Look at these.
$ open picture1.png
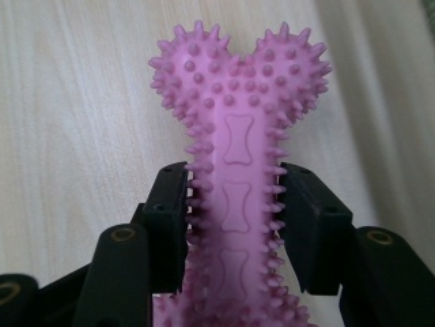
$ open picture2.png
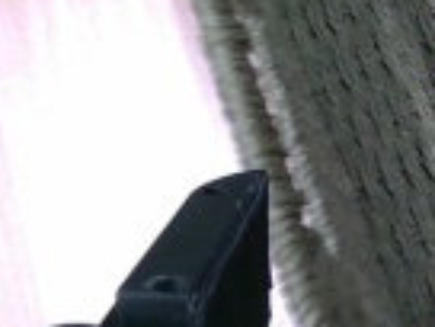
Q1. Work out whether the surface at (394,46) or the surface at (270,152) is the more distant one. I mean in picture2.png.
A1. surface at (394,46)

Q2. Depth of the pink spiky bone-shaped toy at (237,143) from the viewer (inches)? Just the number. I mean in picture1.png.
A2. 3.1

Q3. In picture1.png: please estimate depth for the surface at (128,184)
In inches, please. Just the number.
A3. 5.2

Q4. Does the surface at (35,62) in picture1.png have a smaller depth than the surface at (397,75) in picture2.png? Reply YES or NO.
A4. YES

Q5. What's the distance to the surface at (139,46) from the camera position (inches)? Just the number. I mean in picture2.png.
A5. 12.7

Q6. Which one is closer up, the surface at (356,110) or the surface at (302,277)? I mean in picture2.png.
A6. surface at (302,277)

